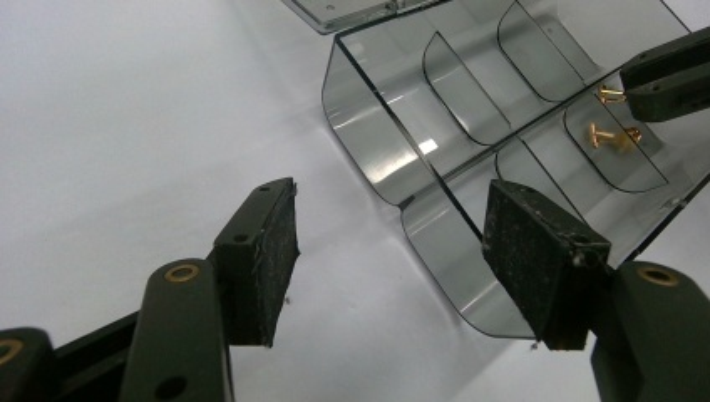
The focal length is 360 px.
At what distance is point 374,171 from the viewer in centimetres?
14.9

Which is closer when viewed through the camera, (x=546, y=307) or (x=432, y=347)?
(x=546, y=307)

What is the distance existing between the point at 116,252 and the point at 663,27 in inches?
11.02

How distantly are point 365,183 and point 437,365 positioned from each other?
0.261 feet

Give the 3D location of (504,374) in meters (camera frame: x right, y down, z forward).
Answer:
(0.061, 0.071, 0.148)

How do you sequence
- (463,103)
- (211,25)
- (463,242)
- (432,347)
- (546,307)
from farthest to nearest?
(463,103) → (211,25) → (432,347) → (463,242) → (546,307)

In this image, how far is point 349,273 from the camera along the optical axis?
0.475 feet

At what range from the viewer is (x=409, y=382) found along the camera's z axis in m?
0.137

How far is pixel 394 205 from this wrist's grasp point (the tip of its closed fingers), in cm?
4.8

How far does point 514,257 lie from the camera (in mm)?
85

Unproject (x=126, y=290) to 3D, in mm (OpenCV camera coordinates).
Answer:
(-79, 31, 124)

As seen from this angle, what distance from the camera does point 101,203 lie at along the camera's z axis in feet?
0.431

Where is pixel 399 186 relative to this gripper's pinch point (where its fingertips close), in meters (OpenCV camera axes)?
(0.007, -0.007, 0.026)

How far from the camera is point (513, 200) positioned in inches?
3.35

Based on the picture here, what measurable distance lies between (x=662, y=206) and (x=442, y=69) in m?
0.117

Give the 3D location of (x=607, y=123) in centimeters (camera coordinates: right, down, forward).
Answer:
(14.7, -4.6, 21.0)

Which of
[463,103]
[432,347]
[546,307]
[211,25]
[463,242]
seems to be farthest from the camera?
[463,103]

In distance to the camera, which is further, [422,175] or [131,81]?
[131,81]

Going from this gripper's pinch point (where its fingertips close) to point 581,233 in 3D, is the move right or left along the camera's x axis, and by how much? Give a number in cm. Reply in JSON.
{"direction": "right", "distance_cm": 3.5}

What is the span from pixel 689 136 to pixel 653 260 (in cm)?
7.8

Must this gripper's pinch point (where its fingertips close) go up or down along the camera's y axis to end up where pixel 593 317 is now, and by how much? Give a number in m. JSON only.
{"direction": "down", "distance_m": 0.020}

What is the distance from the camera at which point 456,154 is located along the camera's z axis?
0.176 meters

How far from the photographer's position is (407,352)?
0.140 metres

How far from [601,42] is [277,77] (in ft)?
0.647

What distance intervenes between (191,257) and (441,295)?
99 millimetres

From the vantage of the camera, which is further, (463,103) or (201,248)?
(463,103)

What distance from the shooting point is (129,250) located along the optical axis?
12.9 cm
